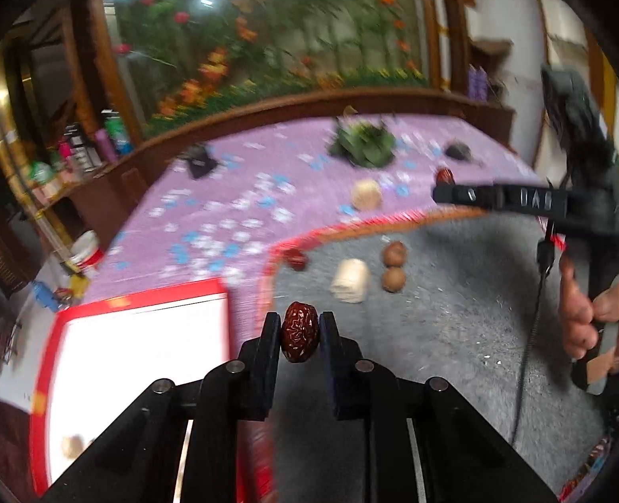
In camera coordinates, point (x=406, y=302) has a depth of 202 mm.
Given point (x=428, y=106) and point (x=303, y=209), the farther one from the lens is point (x=428, y=106).
The Euclidean distance from point (x=455, y=271) to point (x=270, y=70) measures 1309 mm.
The distance from the camera to point (x=321, y=328) is 110 mm.
The camera sees point (x=455, y=271) at a depth of 216 mm.
The scene depth at point (x=270, y=70) is 1022 mm.
The range from the camera to point (x=445, y=223) is 262 mm.
